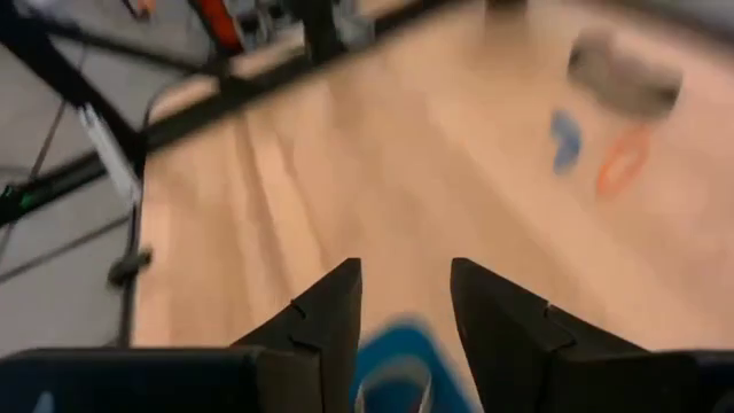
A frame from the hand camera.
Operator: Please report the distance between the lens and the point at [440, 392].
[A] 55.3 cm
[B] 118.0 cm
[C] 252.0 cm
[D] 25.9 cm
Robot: [D]
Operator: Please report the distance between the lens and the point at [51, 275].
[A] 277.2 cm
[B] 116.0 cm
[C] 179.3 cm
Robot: [C]
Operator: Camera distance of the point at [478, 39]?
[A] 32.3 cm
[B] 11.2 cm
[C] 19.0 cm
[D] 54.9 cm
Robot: [D]
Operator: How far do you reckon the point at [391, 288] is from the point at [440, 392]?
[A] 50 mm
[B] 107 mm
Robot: [B]
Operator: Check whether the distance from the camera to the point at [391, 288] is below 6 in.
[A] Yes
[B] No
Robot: [B]
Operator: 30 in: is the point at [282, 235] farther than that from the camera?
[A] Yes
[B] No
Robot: [B]
